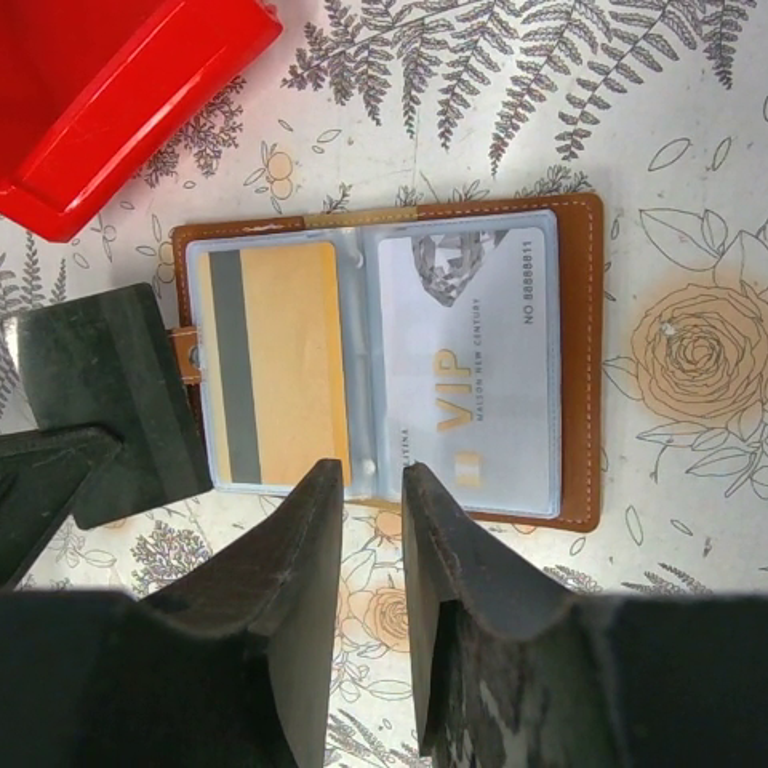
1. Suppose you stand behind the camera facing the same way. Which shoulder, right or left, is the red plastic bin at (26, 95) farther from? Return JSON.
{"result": "right"}
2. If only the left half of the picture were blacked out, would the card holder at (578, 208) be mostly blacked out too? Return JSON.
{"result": "no"}
